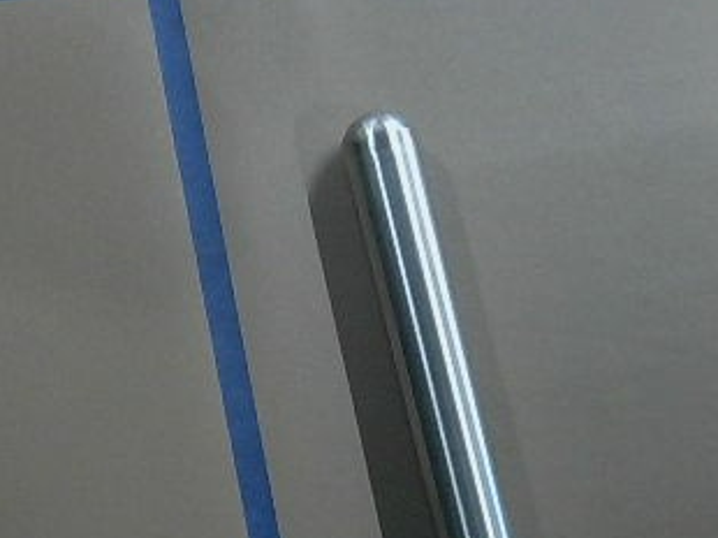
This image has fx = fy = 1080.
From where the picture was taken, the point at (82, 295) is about 0.34 m away.
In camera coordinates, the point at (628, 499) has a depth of 0.36 m.
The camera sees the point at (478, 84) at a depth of 0.36 m.
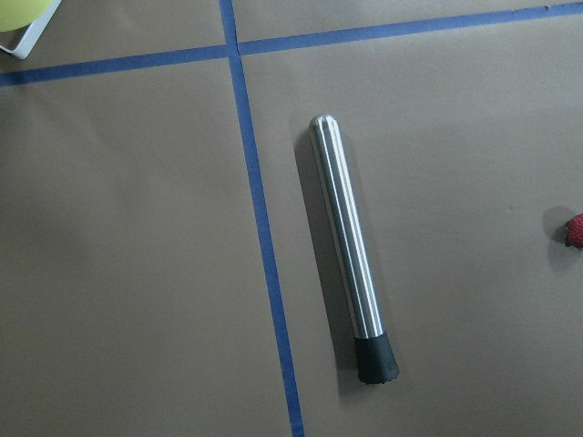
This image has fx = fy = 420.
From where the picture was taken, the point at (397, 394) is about 0.35 m away.
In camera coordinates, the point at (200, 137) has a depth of 0.32 m.
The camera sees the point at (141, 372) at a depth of 0.32 m.
